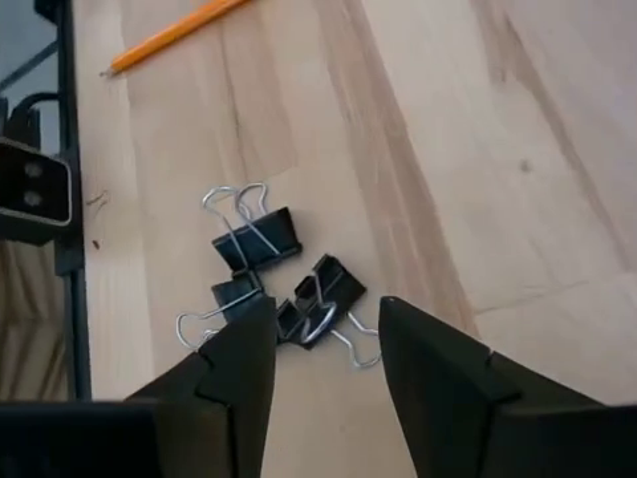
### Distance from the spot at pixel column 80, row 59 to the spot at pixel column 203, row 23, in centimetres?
About 10.2 centimetres.

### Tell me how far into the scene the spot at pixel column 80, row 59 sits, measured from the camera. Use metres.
About 0.265 metres.

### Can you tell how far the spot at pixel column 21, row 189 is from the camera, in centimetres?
About 20.3 centimetres.

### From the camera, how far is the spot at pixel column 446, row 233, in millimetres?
About 153 millimetres.

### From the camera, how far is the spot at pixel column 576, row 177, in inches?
About 5.5 inches.

